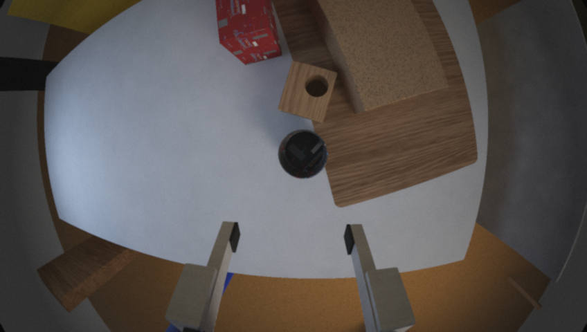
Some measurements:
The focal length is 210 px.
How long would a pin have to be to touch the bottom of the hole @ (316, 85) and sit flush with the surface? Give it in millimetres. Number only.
33
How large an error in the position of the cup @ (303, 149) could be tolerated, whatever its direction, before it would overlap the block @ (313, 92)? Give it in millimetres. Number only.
14
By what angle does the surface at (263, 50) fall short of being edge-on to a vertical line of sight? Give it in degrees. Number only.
0
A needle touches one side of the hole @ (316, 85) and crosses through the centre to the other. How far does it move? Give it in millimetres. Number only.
28
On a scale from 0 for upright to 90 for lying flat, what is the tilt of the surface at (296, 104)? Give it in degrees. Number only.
90
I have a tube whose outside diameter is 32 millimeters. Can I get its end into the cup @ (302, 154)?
yes
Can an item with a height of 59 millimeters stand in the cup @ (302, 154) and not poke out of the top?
no
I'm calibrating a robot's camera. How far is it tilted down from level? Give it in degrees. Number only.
78
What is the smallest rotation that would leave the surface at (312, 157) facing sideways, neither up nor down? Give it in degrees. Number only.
90
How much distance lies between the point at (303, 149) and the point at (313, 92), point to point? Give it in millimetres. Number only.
79
